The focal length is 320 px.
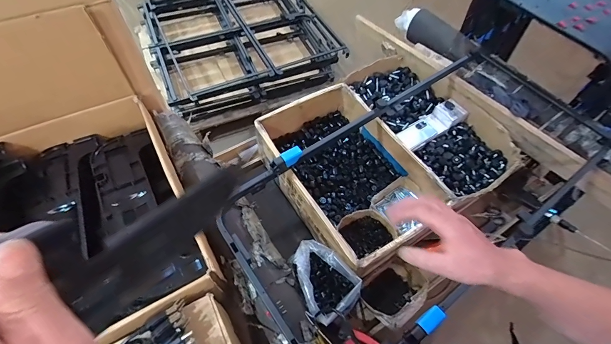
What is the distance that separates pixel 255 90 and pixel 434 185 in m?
1.32

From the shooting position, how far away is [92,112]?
0.87 meters

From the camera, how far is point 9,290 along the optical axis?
0.531ft

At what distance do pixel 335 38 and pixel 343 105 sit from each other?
3.748ft

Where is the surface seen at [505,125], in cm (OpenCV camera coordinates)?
(64.1, -14.8, 101.7)

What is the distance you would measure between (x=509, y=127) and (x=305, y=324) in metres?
0.87

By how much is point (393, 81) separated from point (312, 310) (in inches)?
34.57

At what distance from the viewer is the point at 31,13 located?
0.62 m

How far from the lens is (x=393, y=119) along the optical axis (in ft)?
3.66

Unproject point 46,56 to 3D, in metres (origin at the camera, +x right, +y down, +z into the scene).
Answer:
(-0.585, -0.262, 0.714)

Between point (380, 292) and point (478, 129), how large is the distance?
0.66 metres

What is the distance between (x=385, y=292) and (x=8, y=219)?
0.92m

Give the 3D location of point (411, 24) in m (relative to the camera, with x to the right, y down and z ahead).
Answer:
(0.439, -0.612, 1.316)

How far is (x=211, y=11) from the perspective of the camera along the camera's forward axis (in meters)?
2.43

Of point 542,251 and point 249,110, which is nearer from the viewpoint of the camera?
point 542,251

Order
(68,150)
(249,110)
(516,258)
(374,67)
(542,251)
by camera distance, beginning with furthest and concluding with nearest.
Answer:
(249,110), (542,251), (374,67), (68,150), (516,258)

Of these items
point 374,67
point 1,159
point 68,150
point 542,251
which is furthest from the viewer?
point 542,251

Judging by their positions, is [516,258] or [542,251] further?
[542,251]

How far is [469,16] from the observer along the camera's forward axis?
3.743 ft

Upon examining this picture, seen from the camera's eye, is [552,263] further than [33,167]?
Yes

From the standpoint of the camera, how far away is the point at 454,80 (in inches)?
42.50

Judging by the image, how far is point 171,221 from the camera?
2.358 feet

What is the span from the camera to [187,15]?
93.36 inches
